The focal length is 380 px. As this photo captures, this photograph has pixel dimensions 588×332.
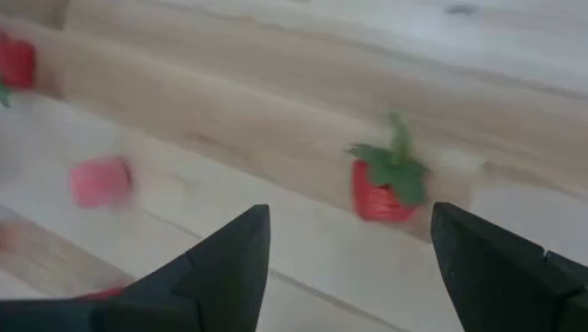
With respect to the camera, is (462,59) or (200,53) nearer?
(462,59)

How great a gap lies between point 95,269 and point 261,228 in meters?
0.210

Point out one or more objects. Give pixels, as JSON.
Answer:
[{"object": "strawberry", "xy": [382, 187]}]

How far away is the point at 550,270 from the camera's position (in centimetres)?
6.4

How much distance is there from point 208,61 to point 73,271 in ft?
0.560

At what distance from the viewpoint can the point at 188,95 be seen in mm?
217

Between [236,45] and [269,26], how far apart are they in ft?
0.069

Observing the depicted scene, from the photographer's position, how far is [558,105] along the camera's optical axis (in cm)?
14.8

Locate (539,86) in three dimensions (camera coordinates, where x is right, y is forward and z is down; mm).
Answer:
(101, 150, -33)

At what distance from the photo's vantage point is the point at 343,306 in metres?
0.191

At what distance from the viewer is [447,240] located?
0.093 metres

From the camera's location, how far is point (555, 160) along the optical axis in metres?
0.150

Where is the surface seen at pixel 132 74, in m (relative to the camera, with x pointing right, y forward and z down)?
(-0.096, 0.232, -0.055)

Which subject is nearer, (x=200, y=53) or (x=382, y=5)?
(x=382, y=5)

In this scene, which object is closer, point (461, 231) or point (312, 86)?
point (461, 231)

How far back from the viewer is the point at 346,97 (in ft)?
0.597

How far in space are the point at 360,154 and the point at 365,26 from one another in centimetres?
6.0

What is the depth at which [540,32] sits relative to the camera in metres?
0.148
